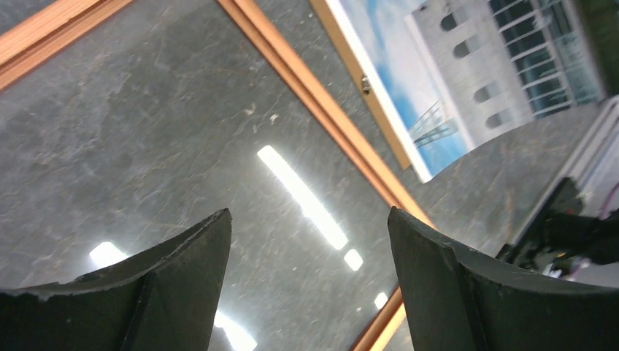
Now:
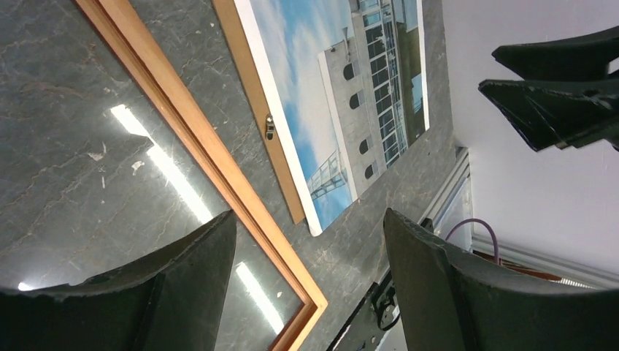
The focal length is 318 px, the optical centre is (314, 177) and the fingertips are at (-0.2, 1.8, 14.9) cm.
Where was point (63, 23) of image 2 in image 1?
[226, 32]
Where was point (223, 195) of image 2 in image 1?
[336, 140]
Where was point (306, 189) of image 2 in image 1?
[408, 138]
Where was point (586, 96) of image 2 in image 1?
out of view
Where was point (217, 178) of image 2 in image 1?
[329, 124]
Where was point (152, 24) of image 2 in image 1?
[273, 22]
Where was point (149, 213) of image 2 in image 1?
[286, 151]
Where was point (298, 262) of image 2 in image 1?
[414, 204]
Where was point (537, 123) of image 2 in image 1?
out of view
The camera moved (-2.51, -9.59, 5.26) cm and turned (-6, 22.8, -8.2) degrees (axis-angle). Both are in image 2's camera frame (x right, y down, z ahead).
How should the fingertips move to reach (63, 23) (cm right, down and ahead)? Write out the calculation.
Match in image 1: (226, 32)
Lens distortion: small
Corrected for the turn = (226, 32) rotated by (6, -22.8, 8.2) degrees = (85, -74)
Disparity in y = -74 - 23 = -97 px
Pixels from centre = -74 - 177 = -251 px
Depth = (focal length * move down - pixels from centre * move ahead) / disparity = (318 * (-9.59) - (-251) * 5.26) / (-97) = (-3049.62 - (-1320.26)) / (-97) = -1729.36 / (-97) = 17.8 cm
Right of the camera: about -14.3 cm
Down from the camera: about -8.7 cm
From the fingertips = (right, down, depth) - fingertips = (-14.3, -8.7, 17.8) - (-0.2, 1.8, 14.9) = (-14.1, -10.5, 2.9) cm
Is that point where the fingertips would close? no
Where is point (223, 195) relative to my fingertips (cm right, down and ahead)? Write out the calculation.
Match in image 1: (336, 140)
Lens distortion: small
Corrected for the turn = (336, 140) rotated by (6, -22.8, 8.2) degrees = (213, 97)
Disparity in y = 97 - 195 = -98 px
Pixels from centre = 97 - 177 = -80 px
Depth = (focal length * move down - pixels from centre * move ahead) / disparity = (318 * (-9.59) - (-80) * 5.26) / (-98) = (-3049.62 - (-420.8)) / (-98) = -2628.82 / (-98) = 26.8 cm
Right of the camera: about -7.8 cm
Down from the camera: about 1.6 cm
From the fingertips = (right, down, depth) - fingertips = (-7.8, 1.6, 26.8) - (-0.2, 1.8, 14.9) = (-7.6, -0.2, 11.9) cm
Is that point where the fingertips would close? no
